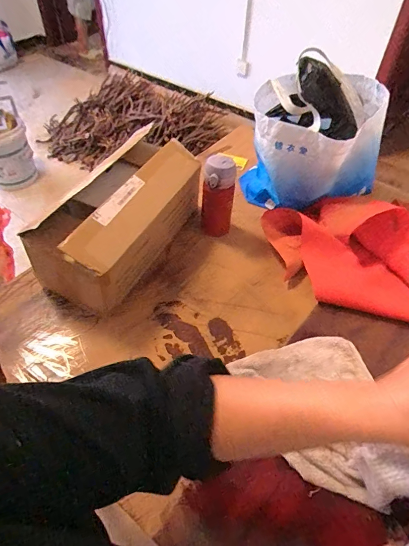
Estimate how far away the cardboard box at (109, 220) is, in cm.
70.6
